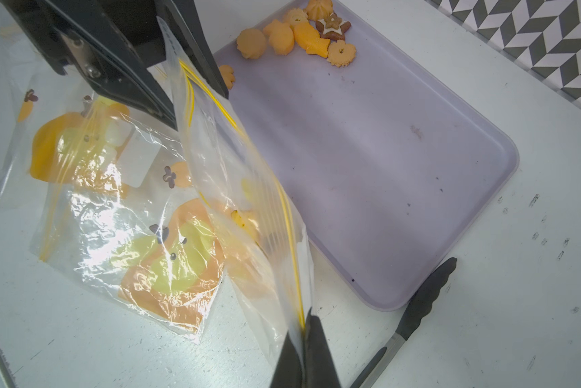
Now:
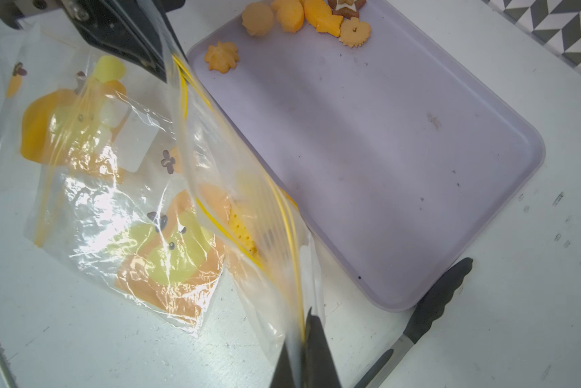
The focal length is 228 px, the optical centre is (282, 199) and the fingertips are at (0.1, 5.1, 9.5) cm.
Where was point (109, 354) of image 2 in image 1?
[113, 364]
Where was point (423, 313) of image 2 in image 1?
[413, 311]
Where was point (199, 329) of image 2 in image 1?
[201, 335]
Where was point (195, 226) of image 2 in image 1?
[196, 236]
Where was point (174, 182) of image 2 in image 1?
[175, 196]
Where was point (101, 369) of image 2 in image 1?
[105, 379]
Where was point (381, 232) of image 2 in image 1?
[372, 236]
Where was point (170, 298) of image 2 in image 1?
[172, 307]
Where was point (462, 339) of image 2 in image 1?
[451, 334]
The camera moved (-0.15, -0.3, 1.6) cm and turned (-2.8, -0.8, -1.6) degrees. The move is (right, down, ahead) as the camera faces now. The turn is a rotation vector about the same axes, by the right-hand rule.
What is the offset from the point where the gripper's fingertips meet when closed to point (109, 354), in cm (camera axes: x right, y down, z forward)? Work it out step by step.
Same point in image 1: (113, 364)
Lens distortion: small, but non-square pixels can throw off triangulation
Estimated depth ≈ 22.0 cm
Right of the camera ≈ -16.9 cm
Down from the camera ≈ 14.0 cm
Offset = (right, down, depth) − fingertips = (-16.9, 14.0, 22.0) − (0.1, 5.1, 9.5) = (-17.0, 8.9, 12.5) cm
If I closed now, would that point be between the fingertips? no
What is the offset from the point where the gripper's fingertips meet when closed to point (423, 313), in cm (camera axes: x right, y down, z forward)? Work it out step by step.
Same point in image 1: (413, 311)
Lens distortion: small, but non-square pixels can throw off triangulation
Estimated depth ≈ 22.2 cm
Right of the camera ≈ 13.7 cm
Down from the camera ≈ 10.3 cm
Offset = (right, down, depth) − fingertips = (13.7, 10.3, 22.2) − (0.1, 5.1, 9.5) = (13.6, 5.2, 12.7) cm
If I closed now, would that point be between the fingertips? no
